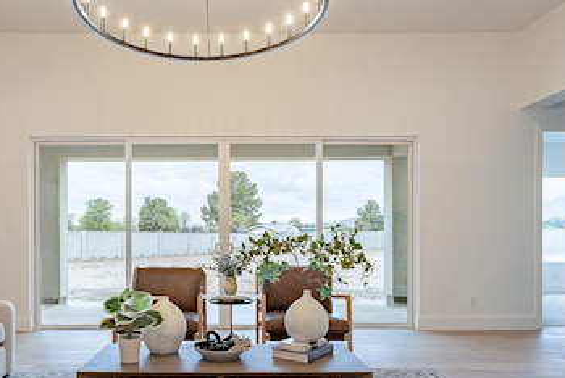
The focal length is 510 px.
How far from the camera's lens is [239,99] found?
5.96m

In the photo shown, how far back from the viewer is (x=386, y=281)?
618 cm

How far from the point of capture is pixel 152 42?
233 inches

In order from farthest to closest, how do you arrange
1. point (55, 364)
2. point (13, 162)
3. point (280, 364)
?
point (13, 162) > point (55, 364) > point (280, 364)

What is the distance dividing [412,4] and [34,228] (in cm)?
477

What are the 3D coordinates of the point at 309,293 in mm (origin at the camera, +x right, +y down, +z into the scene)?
(137, 571, 2749)

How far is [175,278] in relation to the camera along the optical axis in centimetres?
466

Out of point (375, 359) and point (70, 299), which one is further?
point (70, 299)

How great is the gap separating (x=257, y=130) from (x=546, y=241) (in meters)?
6.74

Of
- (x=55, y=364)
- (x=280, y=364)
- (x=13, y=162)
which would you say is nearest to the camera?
(x=280, y=364)

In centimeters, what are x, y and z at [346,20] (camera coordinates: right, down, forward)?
(65, -180, 582)

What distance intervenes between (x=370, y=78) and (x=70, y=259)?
162 inches

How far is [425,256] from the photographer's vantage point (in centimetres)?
606

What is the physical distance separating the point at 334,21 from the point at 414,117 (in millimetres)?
1421

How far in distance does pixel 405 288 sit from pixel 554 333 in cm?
161

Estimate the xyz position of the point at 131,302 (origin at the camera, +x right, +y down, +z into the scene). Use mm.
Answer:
(-758, 569, 2426)

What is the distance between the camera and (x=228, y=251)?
5.75m

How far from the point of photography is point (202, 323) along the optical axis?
13.8ft

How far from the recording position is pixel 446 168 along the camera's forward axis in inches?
244

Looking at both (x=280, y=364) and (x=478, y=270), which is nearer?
(x=280, y=364)

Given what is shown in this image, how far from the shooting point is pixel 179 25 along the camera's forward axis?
224 inches

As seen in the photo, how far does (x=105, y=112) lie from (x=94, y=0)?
1208 mm
